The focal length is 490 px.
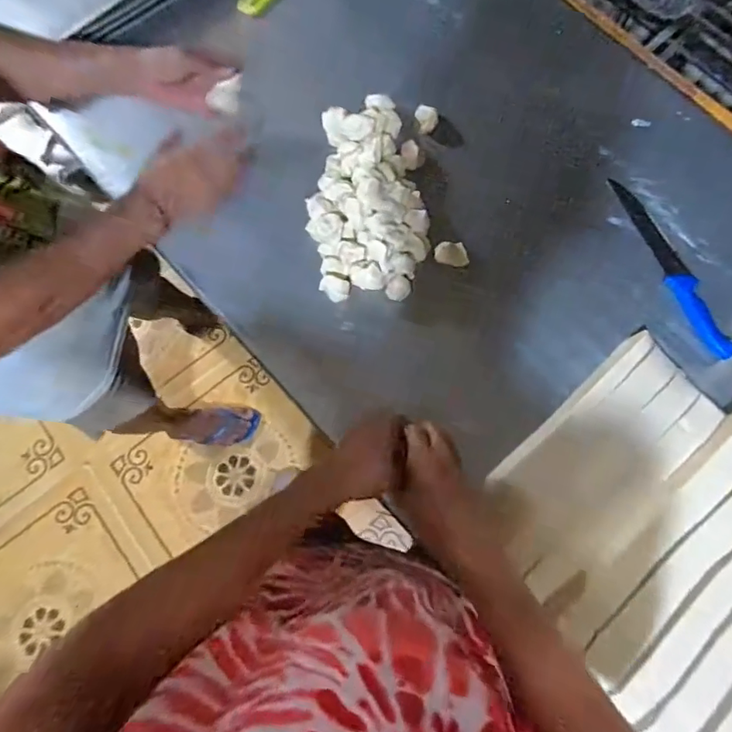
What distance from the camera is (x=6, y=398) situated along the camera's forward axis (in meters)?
0.732

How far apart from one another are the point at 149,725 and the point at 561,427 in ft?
1.639

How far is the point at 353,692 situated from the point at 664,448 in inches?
18.69

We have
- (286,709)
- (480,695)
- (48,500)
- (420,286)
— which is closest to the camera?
(286,709)

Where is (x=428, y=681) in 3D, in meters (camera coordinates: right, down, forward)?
(0.052, 0.223, 0.387)

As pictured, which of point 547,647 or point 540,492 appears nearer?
point 547,647

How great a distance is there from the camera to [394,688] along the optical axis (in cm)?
37.2

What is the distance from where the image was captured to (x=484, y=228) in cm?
78.5

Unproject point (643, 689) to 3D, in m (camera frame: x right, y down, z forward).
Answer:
(0.317, 0.354, 0.564)

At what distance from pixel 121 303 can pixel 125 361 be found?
0.468 feet

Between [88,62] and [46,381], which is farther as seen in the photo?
[46,381]

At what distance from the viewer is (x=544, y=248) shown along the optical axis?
75.7cm

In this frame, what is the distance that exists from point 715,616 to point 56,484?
5.136 feet

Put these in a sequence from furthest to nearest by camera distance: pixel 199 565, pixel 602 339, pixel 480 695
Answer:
1. pixel 602 339
2. pixel 199 565
3. pixel 480 695

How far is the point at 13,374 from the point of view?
0.735m

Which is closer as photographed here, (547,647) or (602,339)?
(547,647)

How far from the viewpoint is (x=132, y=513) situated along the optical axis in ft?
4.927

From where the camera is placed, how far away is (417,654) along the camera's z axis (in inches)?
15.93

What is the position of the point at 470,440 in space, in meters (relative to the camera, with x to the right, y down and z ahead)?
(0.195, 0.122, 0.876)

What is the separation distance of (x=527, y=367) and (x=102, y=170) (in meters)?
0.746

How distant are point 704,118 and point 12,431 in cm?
181.2

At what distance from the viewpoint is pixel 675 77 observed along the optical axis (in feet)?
2.320

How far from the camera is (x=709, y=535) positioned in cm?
55.9
